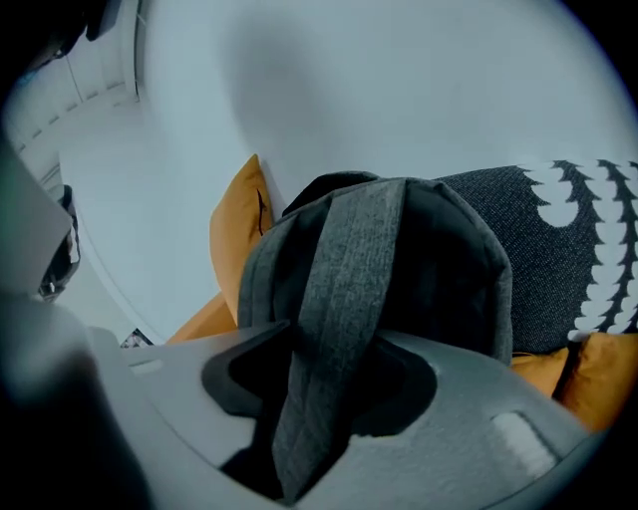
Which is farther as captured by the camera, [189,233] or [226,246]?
[189,233]

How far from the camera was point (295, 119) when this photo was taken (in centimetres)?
18.9

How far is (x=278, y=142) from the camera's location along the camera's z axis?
0.227 m

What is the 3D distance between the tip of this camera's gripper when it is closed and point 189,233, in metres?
1.193

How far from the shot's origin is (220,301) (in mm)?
543

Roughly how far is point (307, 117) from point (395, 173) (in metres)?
0.154

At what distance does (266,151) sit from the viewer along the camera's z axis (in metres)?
0.251

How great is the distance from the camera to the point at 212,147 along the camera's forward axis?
1.141 ft

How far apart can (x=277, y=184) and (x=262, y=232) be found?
10.3cm

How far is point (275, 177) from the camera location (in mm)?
277

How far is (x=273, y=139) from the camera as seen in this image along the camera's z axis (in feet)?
0.746

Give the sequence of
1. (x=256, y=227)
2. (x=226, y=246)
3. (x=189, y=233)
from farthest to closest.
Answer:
1. (x=189, y=233)
2. (x=226, y=246)
3. (x=256, y=227)

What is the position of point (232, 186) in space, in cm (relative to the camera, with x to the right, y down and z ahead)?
(-19.1, -14.6, 28.9)

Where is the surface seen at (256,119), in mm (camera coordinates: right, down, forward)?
(-118, -251, 214)

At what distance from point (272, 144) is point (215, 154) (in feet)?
0.924

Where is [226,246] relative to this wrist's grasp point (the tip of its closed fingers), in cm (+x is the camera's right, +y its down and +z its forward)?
(-21.2, -6.9, 21.5)

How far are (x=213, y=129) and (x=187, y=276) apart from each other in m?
1.038

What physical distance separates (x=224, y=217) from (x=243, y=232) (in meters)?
0.085

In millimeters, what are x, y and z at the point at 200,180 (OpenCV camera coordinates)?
(-496, -303, 497)

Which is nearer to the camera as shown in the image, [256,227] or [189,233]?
[256,227]

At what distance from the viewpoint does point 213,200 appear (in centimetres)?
50.4

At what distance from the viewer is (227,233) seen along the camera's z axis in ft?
1.017

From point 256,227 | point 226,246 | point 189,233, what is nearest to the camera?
point 256,227

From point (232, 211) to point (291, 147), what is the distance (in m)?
0.178
